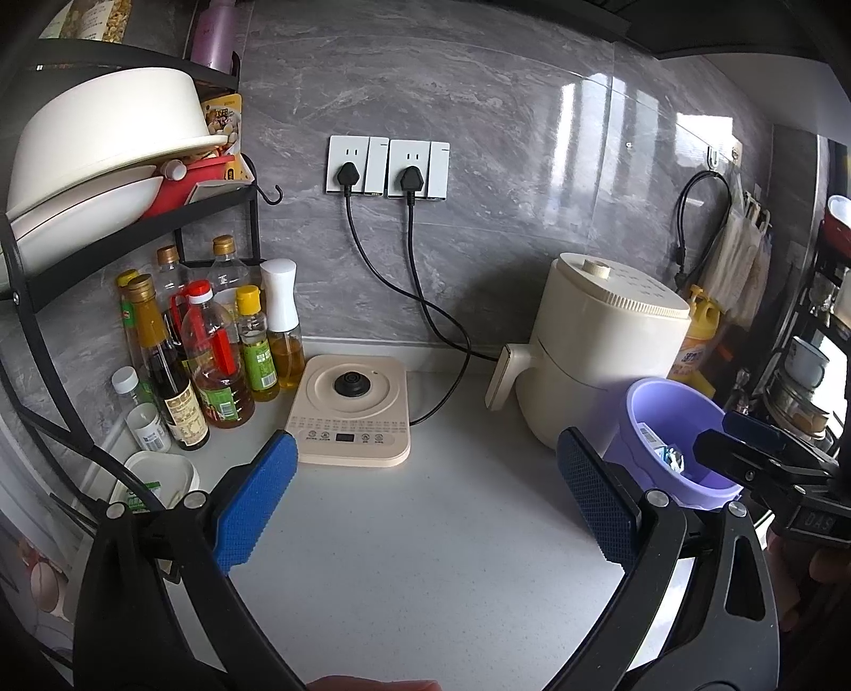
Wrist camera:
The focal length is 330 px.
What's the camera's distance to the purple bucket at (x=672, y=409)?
0.346 metres.
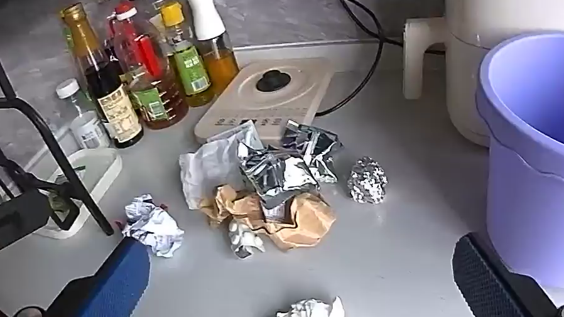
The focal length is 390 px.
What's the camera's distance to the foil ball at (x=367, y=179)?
0.384 metres.
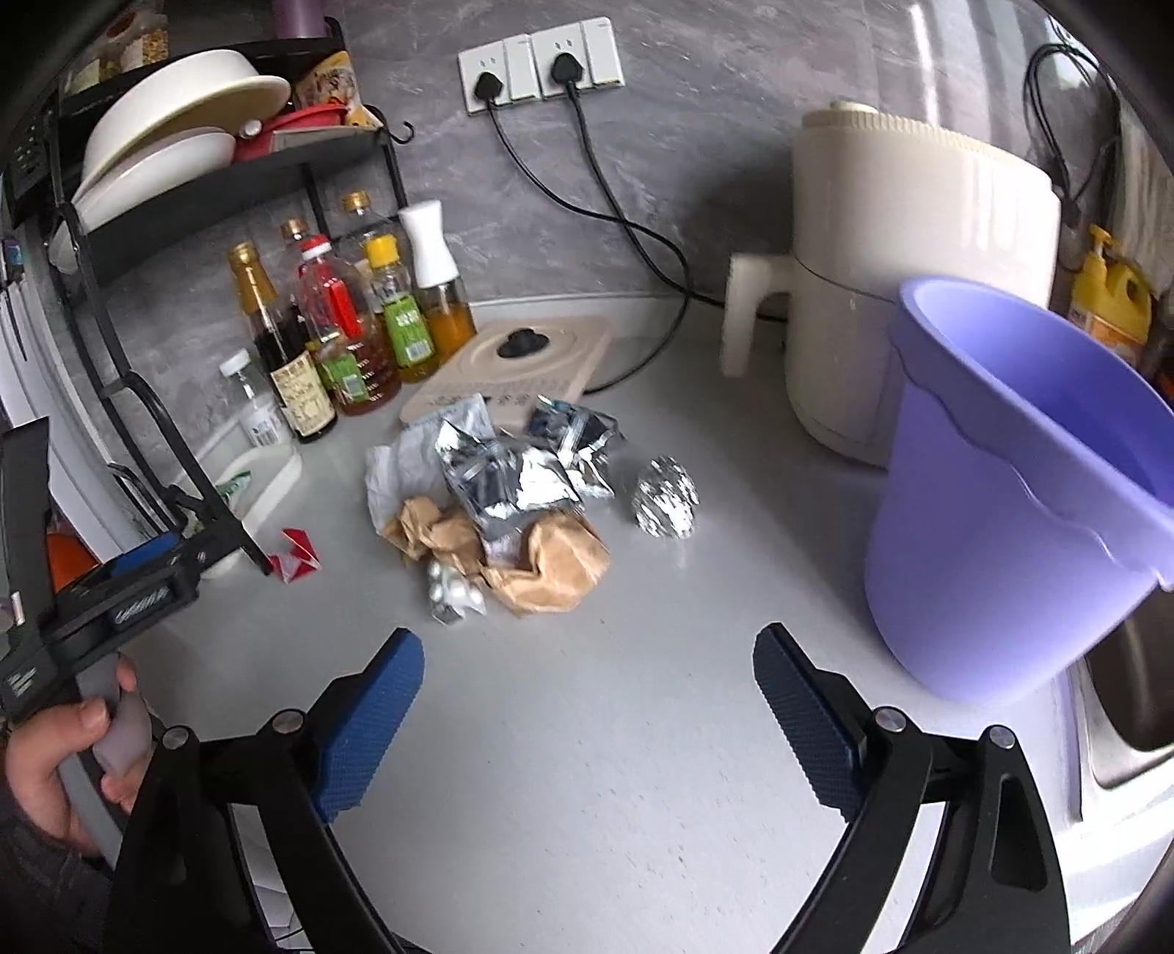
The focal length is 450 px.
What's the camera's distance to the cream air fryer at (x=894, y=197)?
0.163 metres.
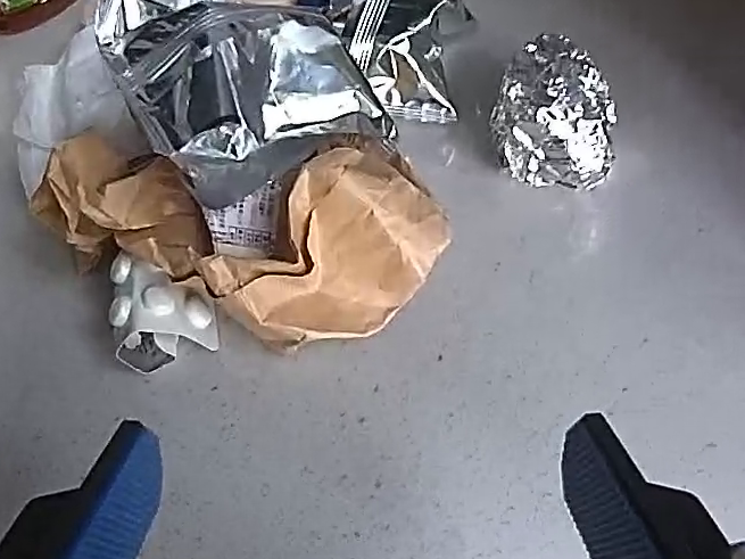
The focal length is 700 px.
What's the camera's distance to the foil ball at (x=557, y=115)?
0.198 metres.
